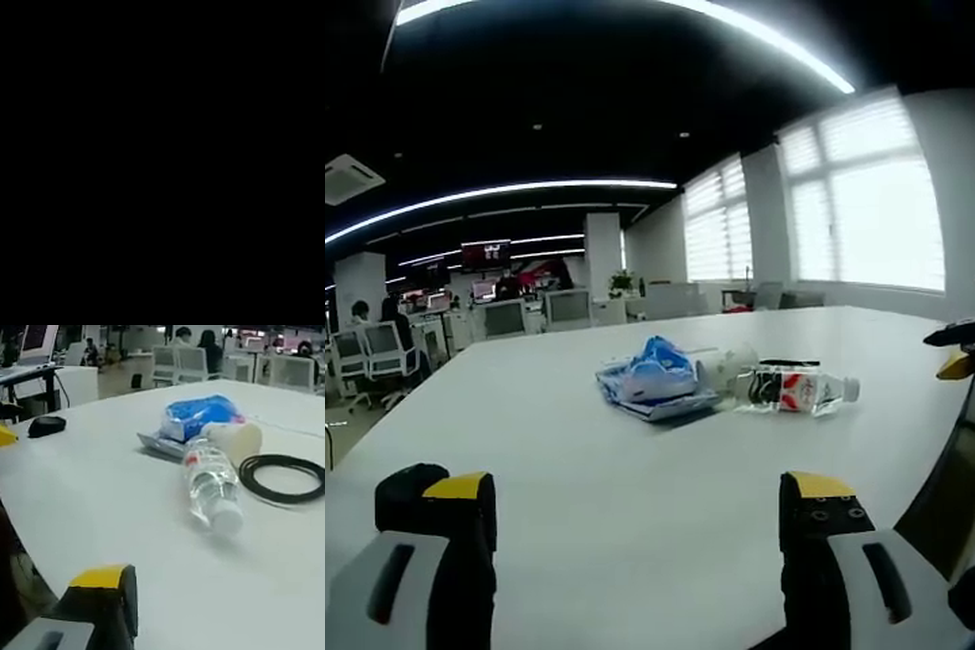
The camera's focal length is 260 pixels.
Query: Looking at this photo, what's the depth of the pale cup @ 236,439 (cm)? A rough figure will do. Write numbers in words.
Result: thirty-six centimetres
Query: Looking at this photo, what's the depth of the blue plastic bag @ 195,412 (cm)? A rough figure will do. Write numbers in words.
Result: forty-five centimetres
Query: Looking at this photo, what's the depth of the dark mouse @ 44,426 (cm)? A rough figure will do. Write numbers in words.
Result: fifty-seven centimetres
